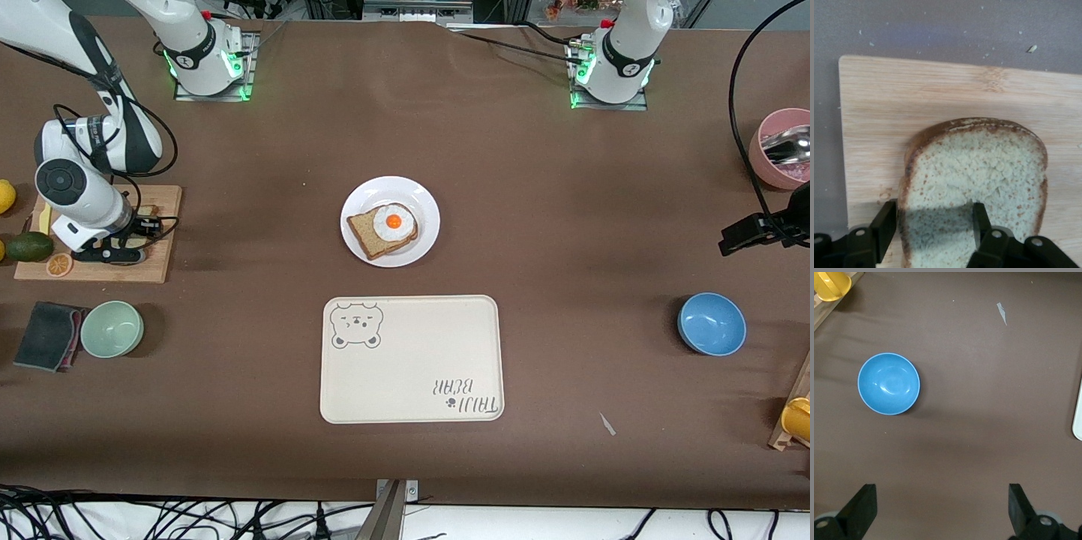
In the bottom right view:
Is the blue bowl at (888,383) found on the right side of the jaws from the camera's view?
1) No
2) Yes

1) No

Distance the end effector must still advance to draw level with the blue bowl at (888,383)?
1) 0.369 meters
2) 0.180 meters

1) 0.369 meters

